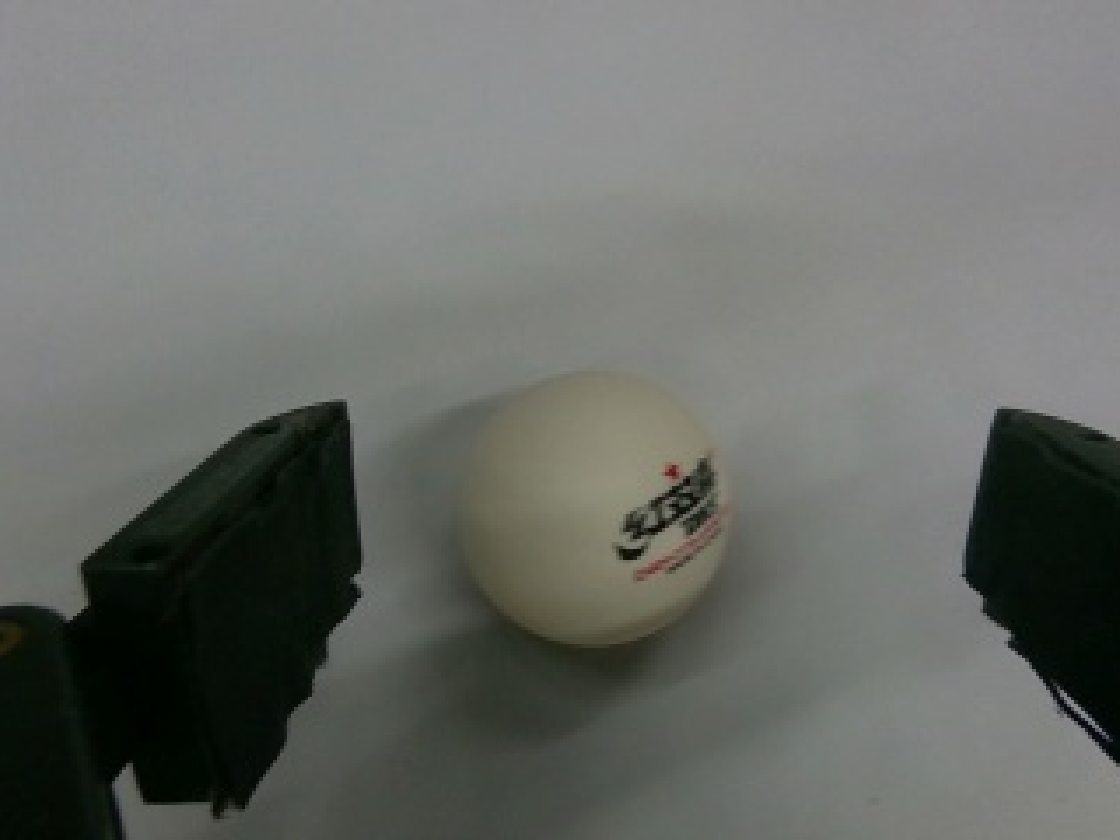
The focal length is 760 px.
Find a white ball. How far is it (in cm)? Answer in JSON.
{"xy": [596, 481], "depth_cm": 9.5}
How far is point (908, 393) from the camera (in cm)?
14.9
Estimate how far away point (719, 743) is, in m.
0.12
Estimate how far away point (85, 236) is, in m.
0.14
